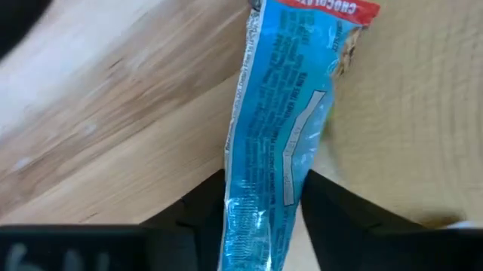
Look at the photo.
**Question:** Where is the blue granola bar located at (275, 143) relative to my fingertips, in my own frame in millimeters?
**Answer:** right by 1; up by 26; back by 21

